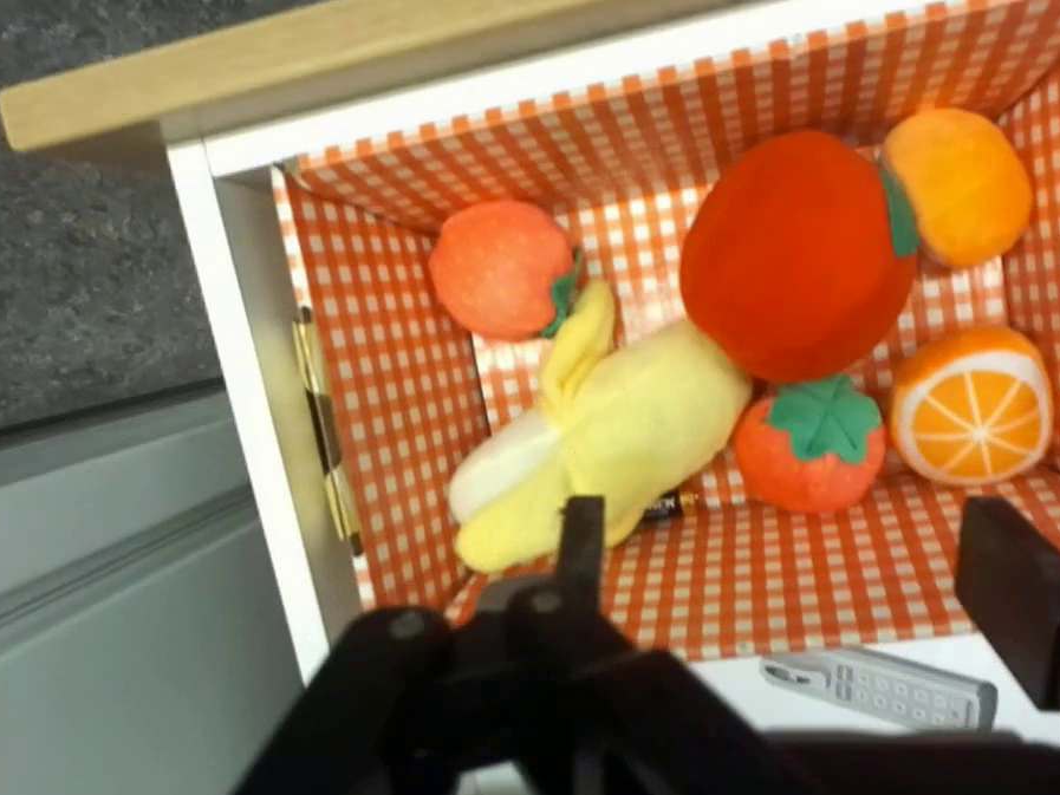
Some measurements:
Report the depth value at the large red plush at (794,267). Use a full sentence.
The z-distance from the camera to the large red plush at (794,267) is 27.0 cm.

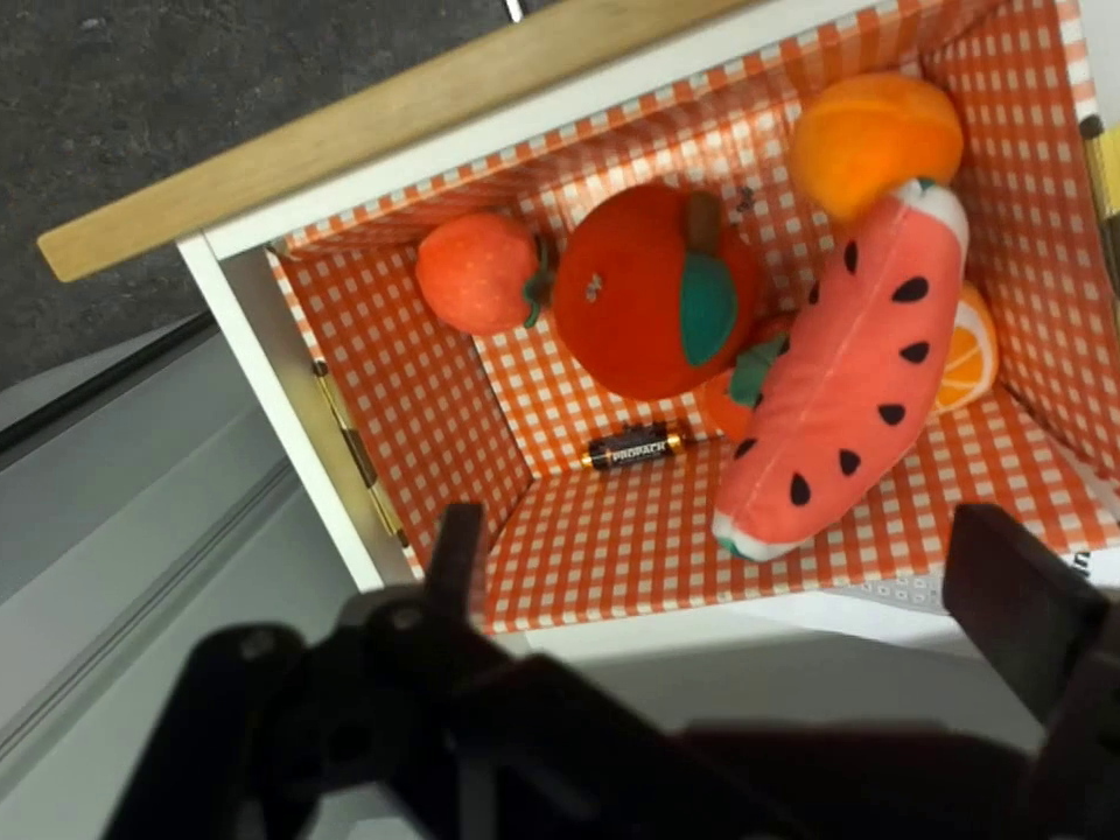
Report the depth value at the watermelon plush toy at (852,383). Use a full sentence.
The z-distance from the camera to the watermelon plush toy at (852,383) is 27.4 cm.

